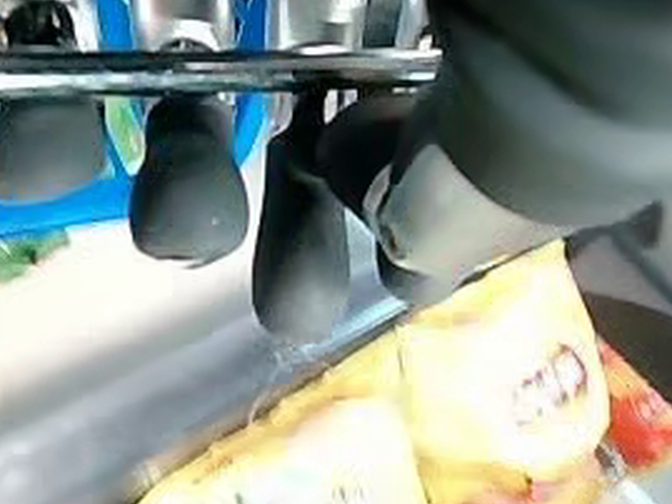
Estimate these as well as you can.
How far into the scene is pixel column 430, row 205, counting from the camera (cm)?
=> 9.6 centimetres
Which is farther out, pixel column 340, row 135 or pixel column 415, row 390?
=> pixel column 415, row 390
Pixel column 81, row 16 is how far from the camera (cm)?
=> 12.6 centimetres
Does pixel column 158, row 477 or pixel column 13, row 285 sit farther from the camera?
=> pixel column 13, row 285
